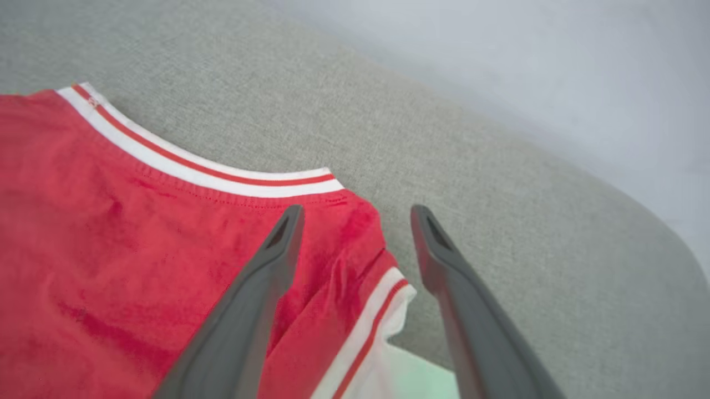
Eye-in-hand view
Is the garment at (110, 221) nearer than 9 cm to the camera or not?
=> No.
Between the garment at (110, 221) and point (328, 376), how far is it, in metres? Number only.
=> 0.129
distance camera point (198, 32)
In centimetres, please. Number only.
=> 17.9
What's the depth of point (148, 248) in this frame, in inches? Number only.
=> 5.1
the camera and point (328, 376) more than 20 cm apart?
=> No.
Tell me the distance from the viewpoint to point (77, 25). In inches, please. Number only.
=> 6.3
